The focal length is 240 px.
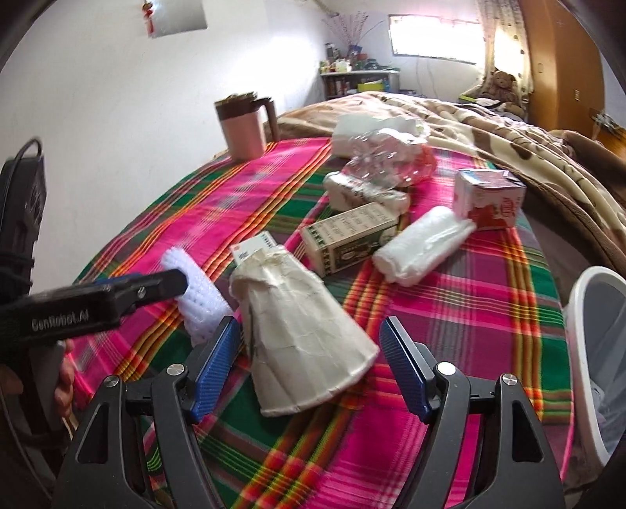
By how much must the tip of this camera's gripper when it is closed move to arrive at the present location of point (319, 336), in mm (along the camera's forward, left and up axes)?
(-19, -5, 0)

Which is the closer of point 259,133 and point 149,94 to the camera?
point 259,133

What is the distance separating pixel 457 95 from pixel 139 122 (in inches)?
104.68

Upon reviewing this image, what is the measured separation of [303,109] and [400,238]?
31.23 inches

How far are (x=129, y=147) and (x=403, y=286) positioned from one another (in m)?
1.287

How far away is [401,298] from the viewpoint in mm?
157

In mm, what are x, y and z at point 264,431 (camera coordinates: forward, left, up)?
(106, 23, -93)

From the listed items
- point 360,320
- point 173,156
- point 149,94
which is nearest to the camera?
point 360,320

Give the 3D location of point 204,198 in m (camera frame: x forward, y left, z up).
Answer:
(0.331, 0.154, 0.092)

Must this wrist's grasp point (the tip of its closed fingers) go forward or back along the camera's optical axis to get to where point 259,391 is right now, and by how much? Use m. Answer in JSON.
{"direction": "back", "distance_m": 0.020}

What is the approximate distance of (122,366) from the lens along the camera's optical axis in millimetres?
140

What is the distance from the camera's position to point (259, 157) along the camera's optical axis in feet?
1.425

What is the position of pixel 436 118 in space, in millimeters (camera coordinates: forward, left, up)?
(709, -494, 543)

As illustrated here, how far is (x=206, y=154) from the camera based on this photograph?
1.264 m

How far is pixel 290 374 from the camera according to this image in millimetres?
101

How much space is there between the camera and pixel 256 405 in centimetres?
11.8

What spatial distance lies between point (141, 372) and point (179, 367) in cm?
11.1

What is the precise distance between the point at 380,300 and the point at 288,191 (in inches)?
7.59

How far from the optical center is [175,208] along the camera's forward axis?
32.7 cm

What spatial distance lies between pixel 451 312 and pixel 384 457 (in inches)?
4.04

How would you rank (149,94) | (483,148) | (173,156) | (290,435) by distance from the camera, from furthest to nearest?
1. (173,156)
2. (149,94)
3. (483,148)
4. (290,435)

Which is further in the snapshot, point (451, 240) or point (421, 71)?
point (421, 71)

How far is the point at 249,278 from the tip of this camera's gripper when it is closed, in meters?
0.042

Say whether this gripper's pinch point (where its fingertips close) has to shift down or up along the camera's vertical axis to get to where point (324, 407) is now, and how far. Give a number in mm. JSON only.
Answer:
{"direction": "down", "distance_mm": 43}

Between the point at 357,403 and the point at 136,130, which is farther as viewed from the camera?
the point at 136,130

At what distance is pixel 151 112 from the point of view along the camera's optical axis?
0.863 meters

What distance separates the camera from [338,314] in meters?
0.120
